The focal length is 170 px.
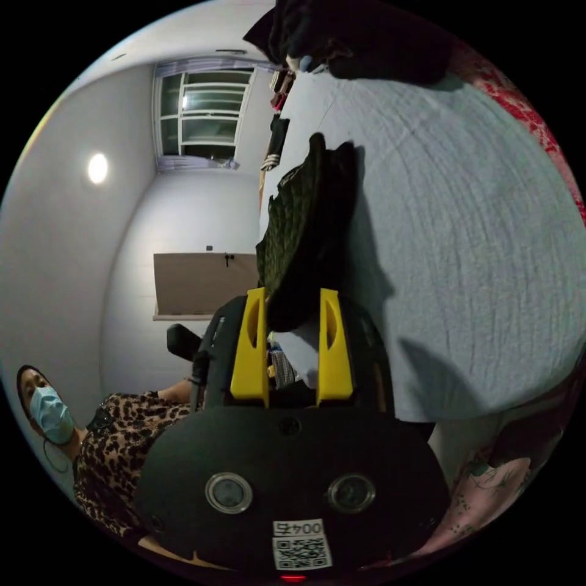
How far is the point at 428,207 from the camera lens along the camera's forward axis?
121 mm

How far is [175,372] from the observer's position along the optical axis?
6.838 ft

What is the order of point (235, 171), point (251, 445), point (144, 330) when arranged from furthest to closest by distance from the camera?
1. point (235, 171)
2. point (144, 330)
3. point (251, 445)

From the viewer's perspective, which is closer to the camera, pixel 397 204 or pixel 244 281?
pixel 397 204

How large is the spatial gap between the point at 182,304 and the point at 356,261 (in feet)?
8.50

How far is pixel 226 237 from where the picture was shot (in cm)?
287.8

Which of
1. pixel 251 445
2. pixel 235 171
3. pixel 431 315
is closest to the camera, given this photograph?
pixel 251 445

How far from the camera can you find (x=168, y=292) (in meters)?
2.06

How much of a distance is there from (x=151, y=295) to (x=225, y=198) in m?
2.40

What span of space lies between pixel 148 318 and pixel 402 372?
315.1cm

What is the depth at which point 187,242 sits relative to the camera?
263.6 centimetres

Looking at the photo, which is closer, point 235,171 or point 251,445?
point 251,445

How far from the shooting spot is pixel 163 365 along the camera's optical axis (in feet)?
6.72

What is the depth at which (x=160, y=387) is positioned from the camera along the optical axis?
1928 millimetres

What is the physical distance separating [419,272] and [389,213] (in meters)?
0.08

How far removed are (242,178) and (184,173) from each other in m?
1.46

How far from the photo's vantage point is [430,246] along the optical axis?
12.8 centimetres

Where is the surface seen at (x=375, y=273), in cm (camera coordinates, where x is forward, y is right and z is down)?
(20.2, 10.3, -3.3)

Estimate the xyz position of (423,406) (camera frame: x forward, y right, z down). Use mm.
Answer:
(125, 136, 112)

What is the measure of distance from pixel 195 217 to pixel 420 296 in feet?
12.10

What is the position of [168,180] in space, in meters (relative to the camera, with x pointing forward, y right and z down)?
(2.719, -2.898, -2.717)

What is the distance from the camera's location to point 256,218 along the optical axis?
3142mm

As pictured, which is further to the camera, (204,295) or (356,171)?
(204,295)
